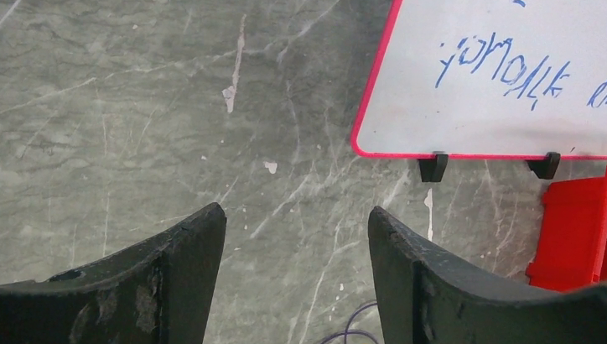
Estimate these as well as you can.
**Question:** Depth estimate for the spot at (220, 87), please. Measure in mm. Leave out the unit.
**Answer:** 348

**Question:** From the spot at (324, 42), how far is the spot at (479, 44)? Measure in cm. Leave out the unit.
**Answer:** 15.9

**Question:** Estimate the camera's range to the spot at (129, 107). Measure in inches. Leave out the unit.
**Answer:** 12.7

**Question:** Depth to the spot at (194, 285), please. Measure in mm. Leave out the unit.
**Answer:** 112

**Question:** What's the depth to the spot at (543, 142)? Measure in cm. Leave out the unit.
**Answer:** 38.8

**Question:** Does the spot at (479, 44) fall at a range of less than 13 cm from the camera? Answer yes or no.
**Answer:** No

